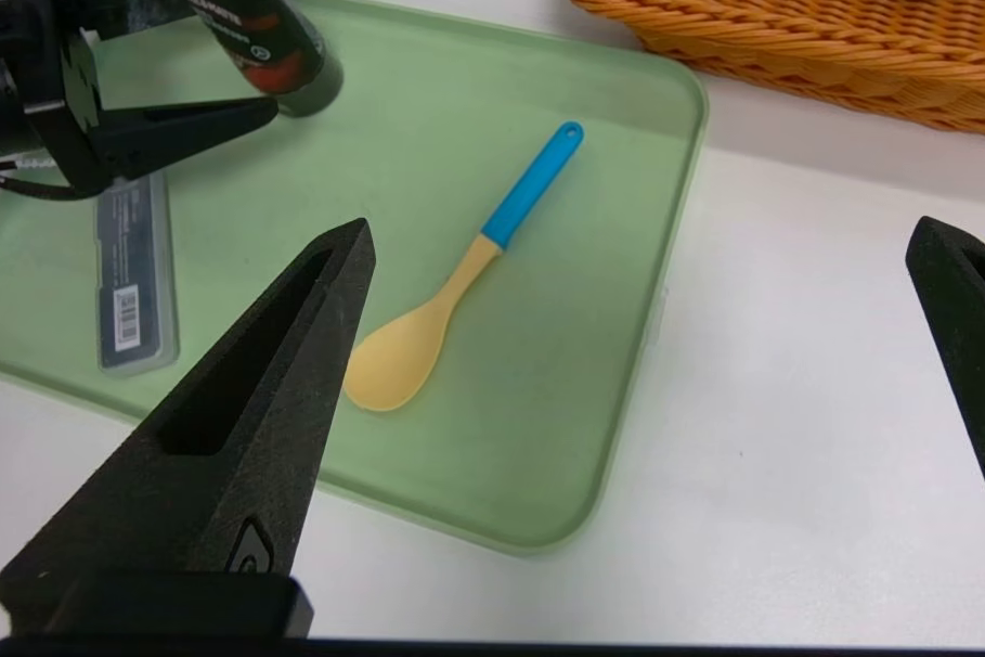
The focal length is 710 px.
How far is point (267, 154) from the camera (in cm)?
40.7
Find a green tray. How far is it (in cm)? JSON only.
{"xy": [482, 460], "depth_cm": 33.4}
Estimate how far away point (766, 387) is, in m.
0.335
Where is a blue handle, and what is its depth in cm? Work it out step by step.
Location: (497, 230)
Edge pixels: (492, 241), (576, 123)
Span in pixels = sqrt((576 - 492)**2 + (241 - 123)**2) = 145 px
Actual span ~ 7.8 cm
Depth = focal length * actual span / span in pixels = 710 * 7.8 / 145 = 38.2 cm
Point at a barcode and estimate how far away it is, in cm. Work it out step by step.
Location: (126, 295)
Edge pixels: (125, 286), (127, 349)
Span in pixels = sqrt((127 - 125)**2 + (349 - 286)**2) = 63 px
Actual span ~ 3.4 cm
Depth = focal length * actual span / span in pixels = 710 * 3.4 / 63 = 38.3 cm
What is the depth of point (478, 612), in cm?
31.3
